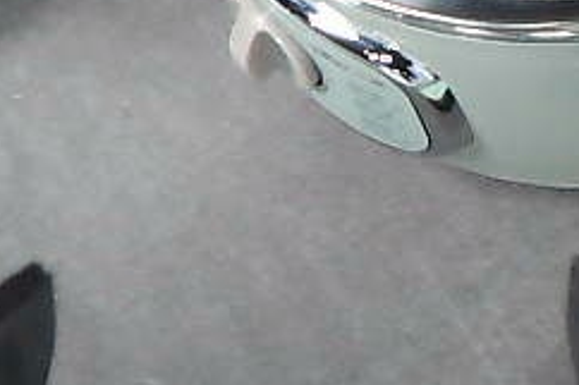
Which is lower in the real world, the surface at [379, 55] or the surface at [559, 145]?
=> surface at [559, 145]
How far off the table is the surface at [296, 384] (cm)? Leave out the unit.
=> 0.0
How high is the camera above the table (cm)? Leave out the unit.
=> 37.4
